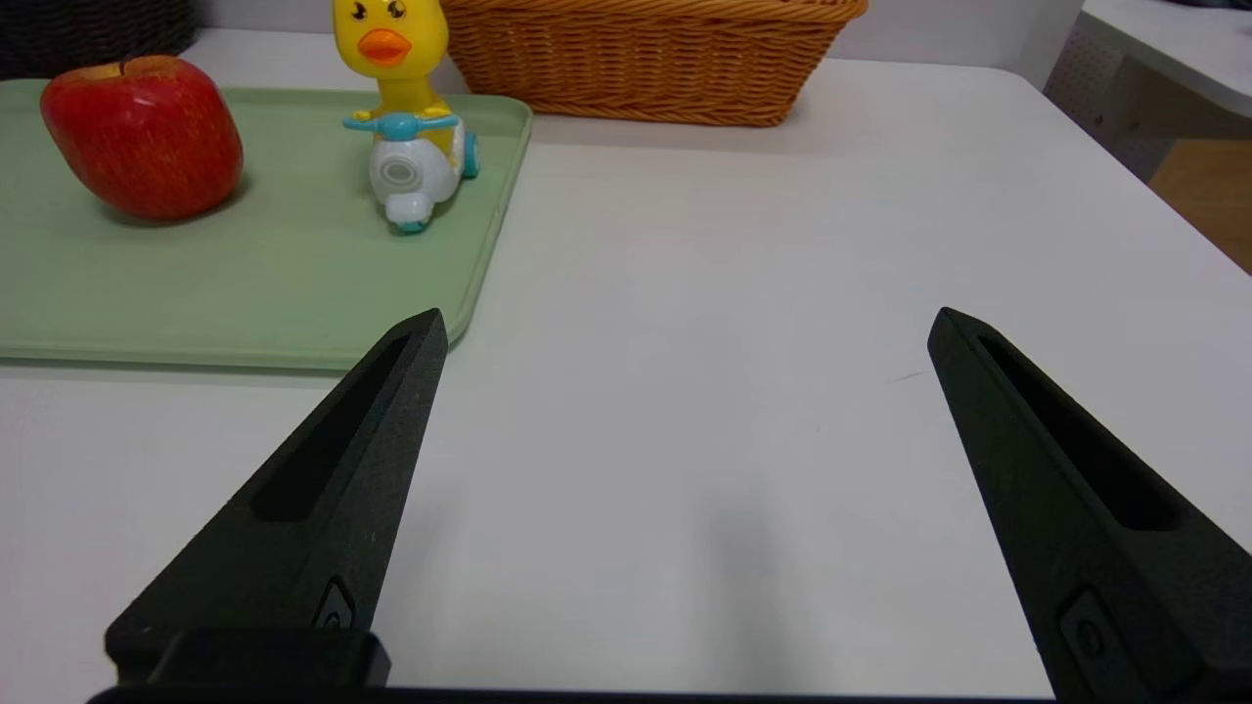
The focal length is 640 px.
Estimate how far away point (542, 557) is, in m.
0.203
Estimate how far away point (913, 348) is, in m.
0.282
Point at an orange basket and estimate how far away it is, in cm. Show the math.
Pixel: (706, 62)
Opposite edges: (456, 63), (818, 63)
Size in pixels = 818 − 456 = 362 px
Real size ≈ 23.9 cm
Depth = focal length × real size ÷ size in pixels = 640 × 23.9 ÷ 362 = 42.3 cm
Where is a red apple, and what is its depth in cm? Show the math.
Pixel: (137, 115)
Opposite edges: (74, 172), (221, 98)
Size in pixels = √((221 − 74)² + (172 − 98)²) = 165 px
Real size ≈ 7.7 cm
Depth = focal length × real size ÷ size in pixels = 640 × 7.7 ÷ 165 = 29.9 cm
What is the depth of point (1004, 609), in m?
0.194
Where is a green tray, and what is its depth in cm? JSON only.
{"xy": [271, 285], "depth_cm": 29.7}
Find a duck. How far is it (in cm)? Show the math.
Pixel: (388, 30)
Opposite edges: (342, 60), (442, 57)
Size in pixels = √((442 − 342)² + (60 − 57)²) = 100 px
Real size ≈ 4.5 cm
Depth = focal length × real size ÷ size in pixels = 640 × 4.5 ÷ 100 = 28.8 cm
